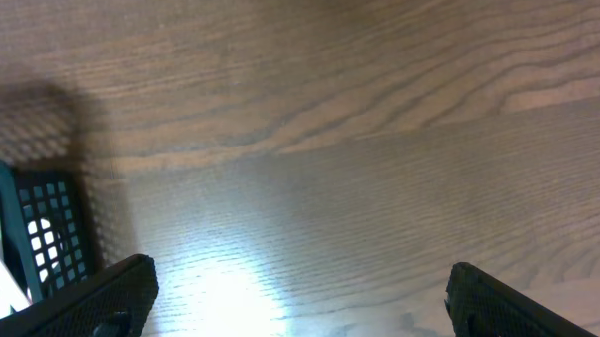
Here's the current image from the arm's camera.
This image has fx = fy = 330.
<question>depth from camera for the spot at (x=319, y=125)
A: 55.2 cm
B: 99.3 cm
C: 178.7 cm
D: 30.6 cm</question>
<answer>D</answer>
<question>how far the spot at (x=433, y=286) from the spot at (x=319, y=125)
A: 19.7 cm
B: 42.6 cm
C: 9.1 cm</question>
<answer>A</answer>
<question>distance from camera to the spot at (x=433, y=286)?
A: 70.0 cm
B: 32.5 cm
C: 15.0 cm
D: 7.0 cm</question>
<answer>B</answer>
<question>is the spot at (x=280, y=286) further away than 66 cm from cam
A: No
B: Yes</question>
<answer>A</answer>
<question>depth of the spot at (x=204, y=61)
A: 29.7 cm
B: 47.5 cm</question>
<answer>A</answer>
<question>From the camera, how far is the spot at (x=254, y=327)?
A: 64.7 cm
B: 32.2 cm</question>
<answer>B</answer>
